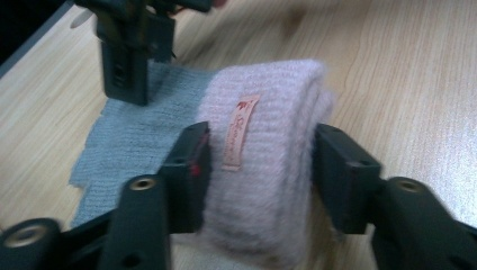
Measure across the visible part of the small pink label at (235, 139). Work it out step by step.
True size ≈ 3.1 cm
Edges: (228, 169), (248, 95)
Size in pixels = √((248 - 228)² + (169 - 95)²) = 77 px
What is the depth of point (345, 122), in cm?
11.9
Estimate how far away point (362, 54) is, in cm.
13.5
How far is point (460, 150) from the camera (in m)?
0.094
